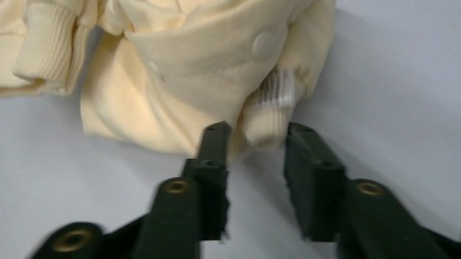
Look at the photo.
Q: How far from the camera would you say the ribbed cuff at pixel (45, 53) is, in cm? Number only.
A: 11.7
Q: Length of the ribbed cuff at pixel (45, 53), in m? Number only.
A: 0.033
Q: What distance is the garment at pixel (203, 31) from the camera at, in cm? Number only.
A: 8.4
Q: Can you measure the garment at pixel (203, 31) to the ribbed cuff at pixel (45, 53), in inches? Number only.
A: 3.2
